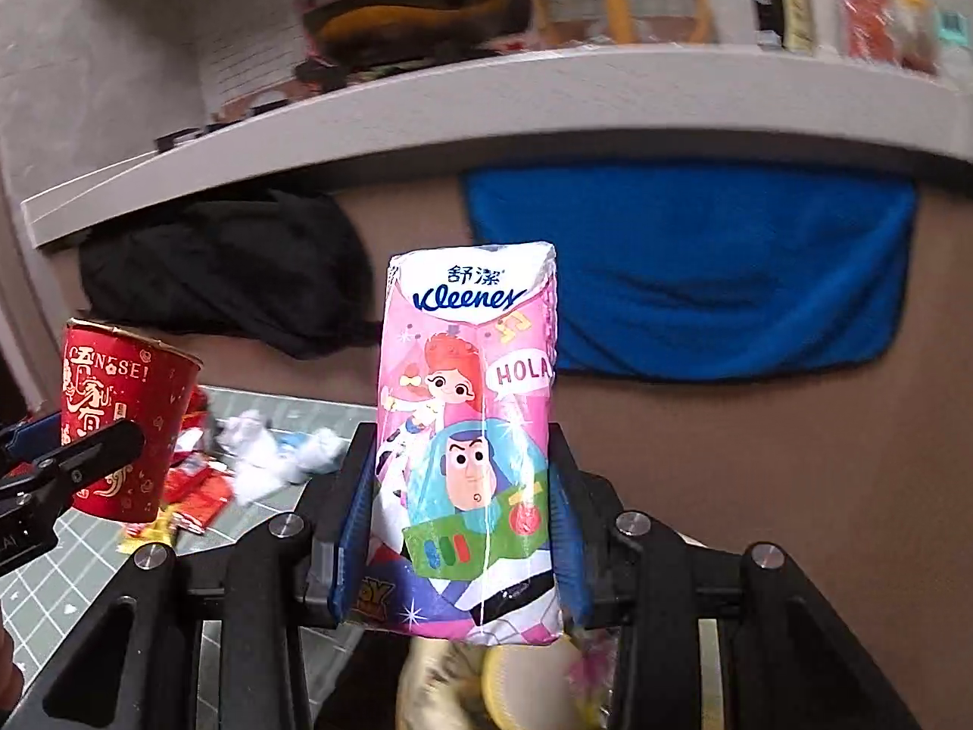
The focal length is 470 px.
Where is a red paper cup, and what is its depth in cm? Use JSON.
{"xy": [117, 375], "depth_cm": 15.2}
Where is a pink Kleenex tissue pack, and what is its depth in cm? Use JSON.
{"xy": [458, 549], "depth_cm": 9.2}
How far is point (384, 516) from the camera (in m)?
0.098
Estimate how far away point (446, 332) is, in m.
0.115
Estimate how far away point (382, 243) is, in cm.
39.6
